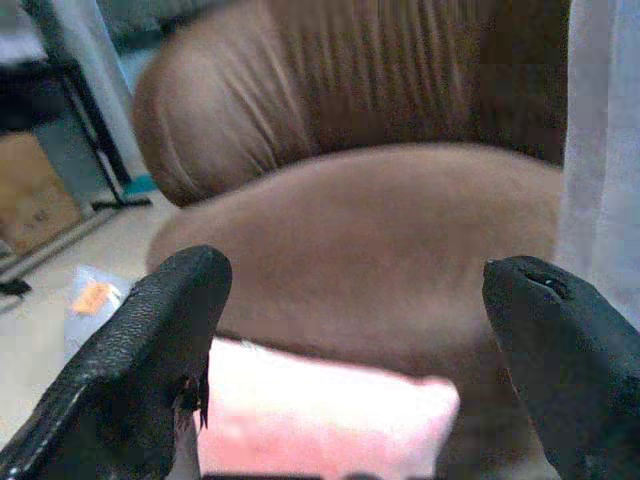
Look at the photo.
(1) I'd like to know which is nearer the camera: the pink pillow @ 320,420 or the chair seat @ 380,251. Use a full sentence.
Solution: In the depth comparison of the pink pillow @ 320,420 and the chair seat @ 380,251, the closer one is the pink pillow.
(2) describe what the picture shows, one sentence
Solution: A gripper with two black fingers is open around a pink pillow in front of a brown padded seat, with a cardboard box and a clear plastic bag off to the left.
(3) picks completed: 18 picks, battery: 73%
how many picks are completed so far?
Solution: 18 picks have been completed.
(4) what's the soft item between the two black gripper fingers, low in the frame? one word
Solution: Pillow
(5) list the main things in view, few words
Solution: brown padded seat, pink pillow, plastic bag, cardboard box, black gripper fingers
